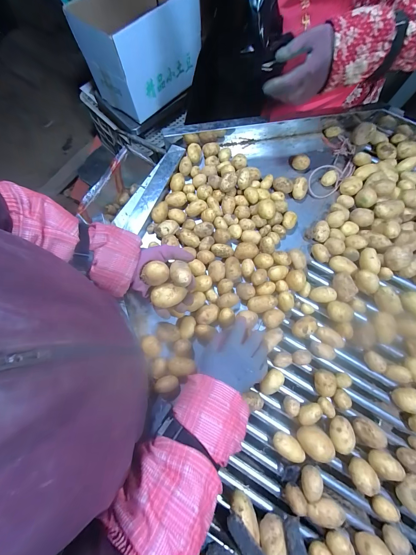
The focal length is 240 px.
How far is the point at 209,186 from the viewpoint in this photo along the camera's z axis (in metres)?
0.556

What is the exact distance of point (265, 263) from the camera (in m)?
0.505

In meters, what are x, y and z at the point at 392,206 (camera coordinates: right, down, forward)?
(0.392, -0.151, 0.505)

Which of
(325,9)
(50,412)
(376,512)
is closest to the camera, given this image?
(50,412)

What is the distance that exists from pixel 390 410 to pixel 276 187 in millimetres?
520

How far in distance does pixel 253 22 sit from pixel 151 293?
516mm

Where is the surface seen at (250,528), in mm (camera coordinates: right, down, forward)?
(66, 389, 367)

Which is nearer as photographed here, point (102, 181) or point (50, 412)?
point (50, 412)

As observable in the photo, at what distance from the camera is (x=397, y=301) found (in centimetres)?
47.3

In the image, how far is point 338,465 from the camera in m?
0.430

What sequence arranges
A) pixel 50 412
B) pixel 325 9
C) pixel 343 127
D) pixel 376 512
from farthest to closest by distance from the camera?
1. pixel 343 127
2. pixel 325 9
3. pixel 376 512
4. pixel 50 412

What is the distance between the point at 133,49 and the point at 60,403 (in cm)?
106.6

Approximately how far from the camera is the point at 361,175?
0.568 m

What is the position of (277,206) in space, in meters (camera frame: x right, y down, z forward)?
(0.159, -0.160, 0.537)

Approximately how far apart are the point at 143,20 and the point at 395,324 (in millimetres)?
1115

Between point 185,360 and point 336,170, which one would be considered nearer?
point 185,360

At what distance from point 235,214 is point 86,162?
4.006 feet

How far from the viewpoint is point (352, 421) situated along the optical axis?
1.459ft

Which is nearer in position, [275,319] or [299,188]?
[275,319]

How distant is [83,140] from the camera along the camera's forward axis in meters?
1.410

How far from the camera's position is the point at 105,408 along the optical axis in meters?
0.208

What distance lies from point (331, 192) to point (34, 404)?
2.175 feet

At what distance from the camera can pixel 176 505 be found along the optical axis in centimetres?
25.5
